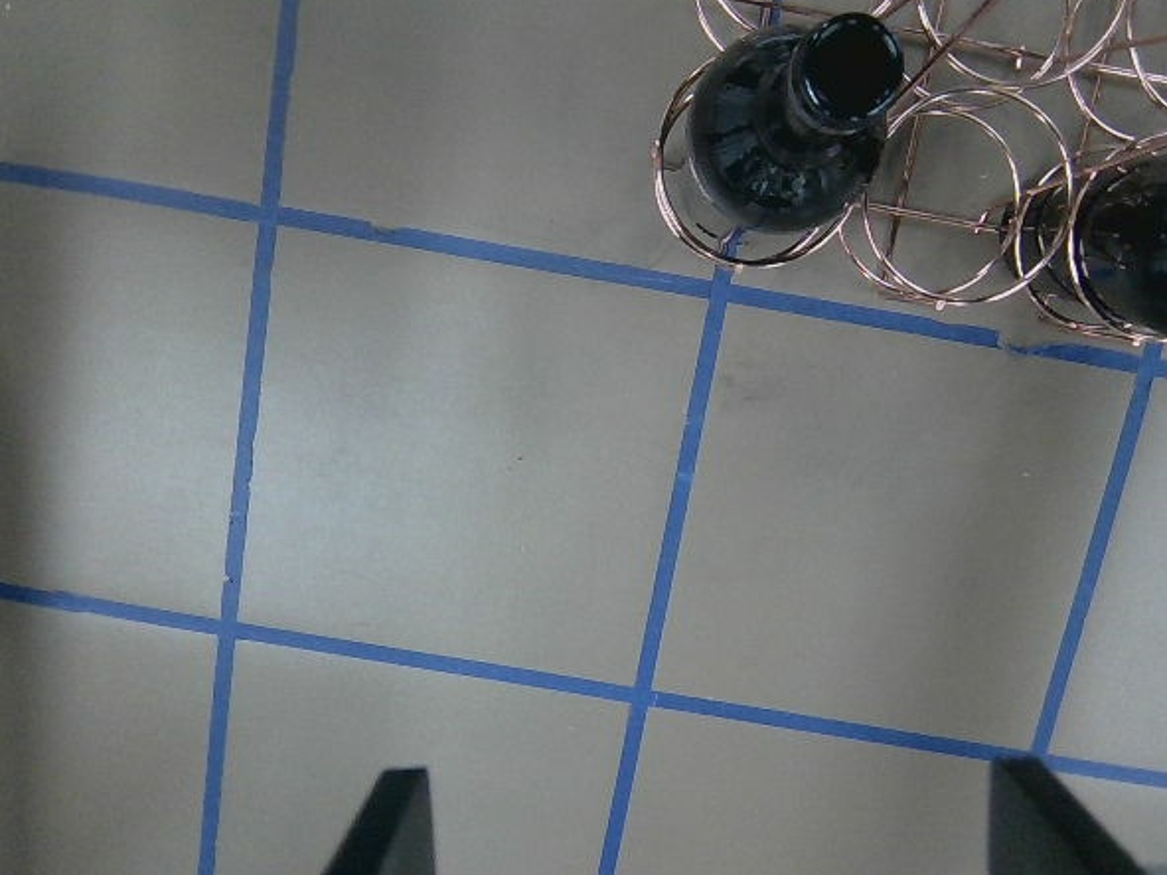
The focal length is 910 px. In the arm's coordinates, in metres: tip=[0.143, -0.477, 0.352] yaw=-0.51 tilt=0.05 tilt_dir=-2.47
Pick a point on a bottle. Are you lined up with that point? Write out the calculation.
Bottle: at (840, 79)
Where the gripper would land: (671, 462)
Gap right in the image ≈ 0.040 m
Gap up in the image ≈ 0.139 m
Image right, in the arm's axes = (cos(yaw), sin(yaw)) = (cos(-0.51), sin(-0.51)) = (0.873, -0.488)
Image up, in the arm's axes = (-sin(yaw), cos(yaw)) = (0.488, 0.873)
Move = gap right × image right + gap up × image up = 0.040 × (0.873, -0.488) + 0.139 × (0.488, 0.873) = (0.103, 0.102) m
New position = tip + move = (0.143, -0.477) + (0.103, 0.102) = (0.246, -0.375) m
Length of the move = √(0.103² + 0.102²) = 0.145 m
Lined up (within 0.02 m)? 0.145 ≥ 0.02, so no
